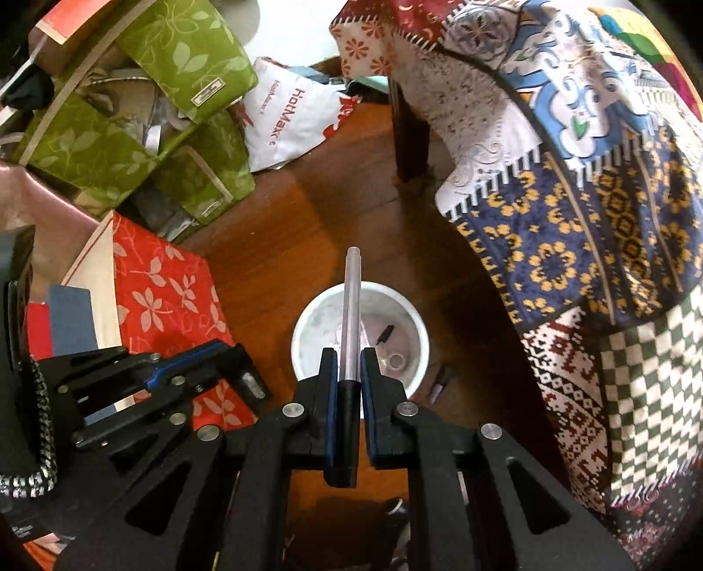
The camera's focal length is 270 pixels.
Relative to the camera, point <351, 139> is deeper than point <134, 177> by 30.1 centimeters.
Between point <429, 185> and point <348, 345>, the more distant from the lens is point <429, 185>.
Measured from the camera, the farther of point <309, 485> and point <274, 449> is point <309, 485>.
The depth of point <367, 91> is 69.1 centimeters.
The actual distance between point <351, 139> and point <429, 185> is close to 25.9 centimeters.
